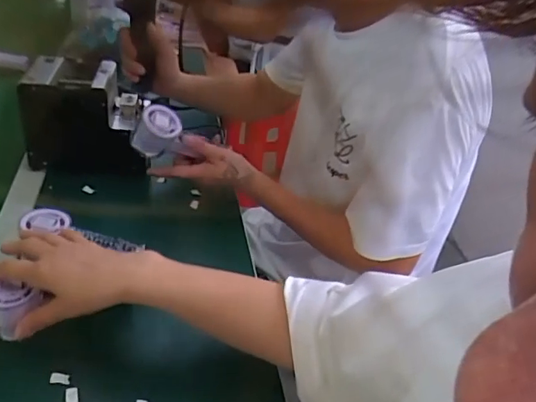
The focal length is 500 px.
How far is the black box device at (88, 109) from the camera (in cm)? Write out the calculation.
Edge pixels: (21, 121), (133, 121)
Physical size ≈ 18.7 cm
Size in pixels = 133 - 21 = 112 px
Distance = focal length · physical size / size in pixels = 500 · 18.7 / 112 = 83.5 cm
